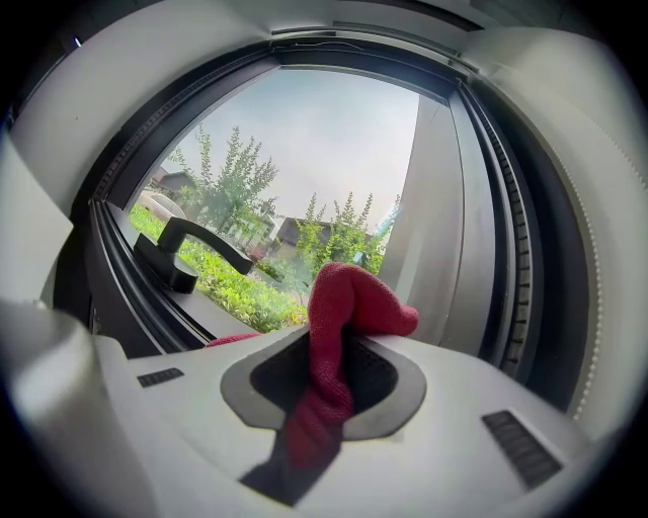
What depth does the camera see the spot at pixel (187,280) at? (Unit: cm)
Estimated at 11.7 cm.

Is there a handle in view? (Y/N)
Y.

